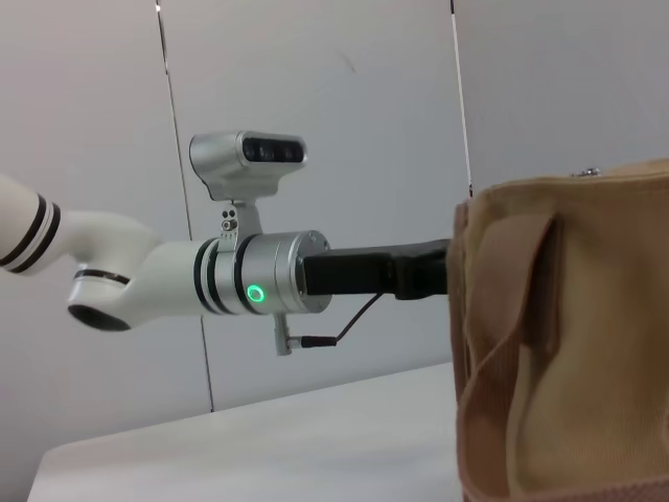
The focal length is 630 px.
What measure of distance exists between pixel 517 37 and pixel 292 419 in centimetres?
55.0

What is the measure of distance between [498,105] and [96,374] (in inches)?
24.11

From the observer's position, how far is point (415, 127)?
0.87m

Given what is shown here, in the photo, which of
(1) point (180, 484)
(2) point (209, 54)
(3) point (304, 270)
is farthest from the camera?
(2) point (209, 54)

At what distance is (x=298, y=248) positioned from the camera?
44.2 cm

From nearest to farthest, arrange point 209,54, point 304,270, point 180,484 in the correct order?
1. point 304,270
2. point 180,484
3. point 209,54

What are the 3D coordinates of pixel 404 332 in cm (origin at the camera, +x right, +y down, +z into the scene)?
(8.7, 11.1, 88.2)

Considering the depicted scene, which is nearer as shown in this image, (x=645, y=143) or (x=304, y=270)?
(x=304, y=270)

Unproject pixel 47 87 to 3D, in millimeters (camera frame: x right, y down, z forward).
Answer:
(-342, -192, 743)

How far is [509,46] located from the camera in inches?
32.00

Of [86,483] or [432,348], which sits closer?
[86,483]

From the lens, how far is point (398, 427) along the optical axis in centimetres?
70.4

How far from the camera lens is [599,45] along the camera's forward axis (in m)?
0.70

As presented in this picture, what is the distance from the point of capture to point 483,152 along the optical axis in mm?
873

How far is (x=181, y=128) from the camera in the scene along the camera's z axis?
0.79 m

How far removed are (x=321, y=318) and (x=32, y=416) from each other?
366mm

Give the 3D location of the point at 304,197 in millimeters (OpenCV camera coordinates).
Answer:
(-49, -73, 834)

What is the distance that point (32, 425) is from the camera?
0.76 meters

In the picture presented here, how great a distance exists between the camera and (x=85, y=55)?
753mm

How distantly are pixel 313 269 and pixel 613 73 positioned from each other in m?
0.46

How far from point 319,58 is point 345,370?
418 mm

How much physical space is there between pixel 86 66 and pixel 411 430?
0.56 metres

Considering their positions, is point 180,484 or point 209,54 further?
point 209,54
